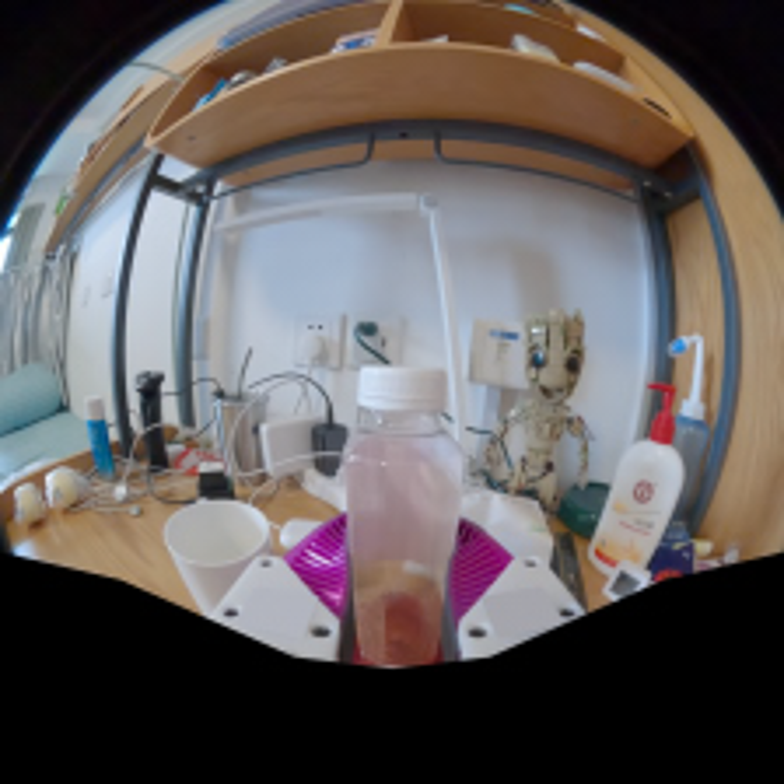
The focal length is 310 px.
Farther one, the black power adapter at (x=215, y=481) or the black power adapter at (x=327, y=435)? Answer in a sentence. The black power adapter at (x=327, y=435) is the more distant one.
